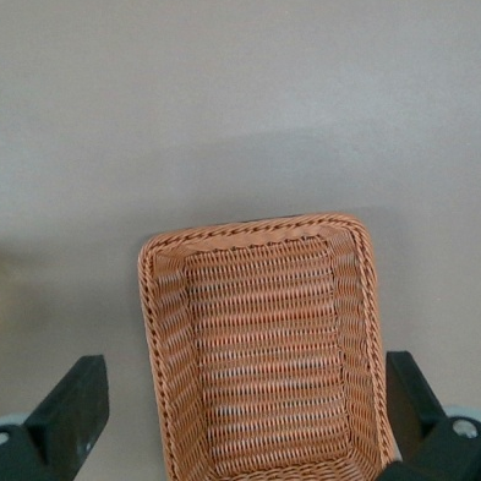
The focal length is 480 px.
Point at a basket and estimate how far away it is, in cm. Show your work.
Location: (260, 309)
Opposite edges: (152, 366), (379, 343)
Size in pixels = sqrt((379 - 152)**2 + (366 - 343)**2) = 228 px
Physical size ~ 24.2 cm
Distance = focal length * physical size / size in pixels = 480 * 24.2 / 228 = 50.9 cm
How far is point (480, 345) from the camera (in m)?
0.558
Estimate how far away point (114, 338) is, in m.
0.559
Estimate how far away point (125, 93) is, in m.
0.539
